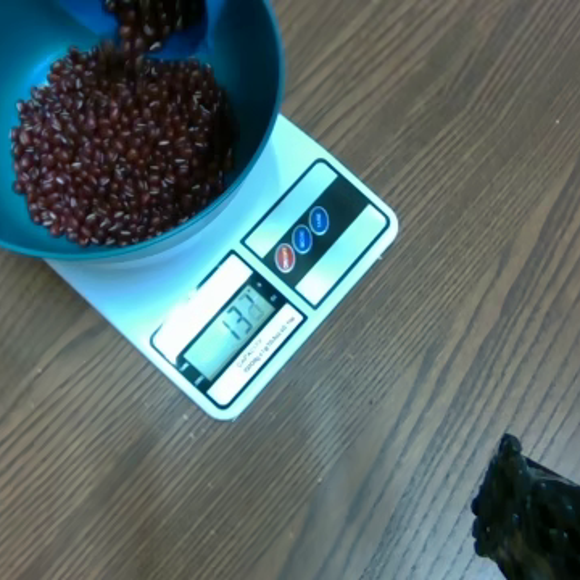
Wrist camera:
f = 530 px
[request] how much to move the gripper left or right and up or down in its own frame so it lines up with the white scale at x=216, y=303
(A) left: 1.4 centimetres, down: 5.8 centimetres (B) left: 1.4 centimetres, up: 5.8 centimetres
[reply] A
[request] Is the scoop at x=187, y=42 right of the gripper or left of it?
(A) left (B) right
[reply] A
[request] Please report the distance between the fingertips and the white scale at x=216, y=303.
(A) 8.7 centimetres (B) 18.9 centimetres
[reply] B
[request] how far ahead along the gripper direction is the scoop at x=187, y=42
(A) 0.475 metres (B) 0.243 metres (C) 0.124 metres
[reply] B
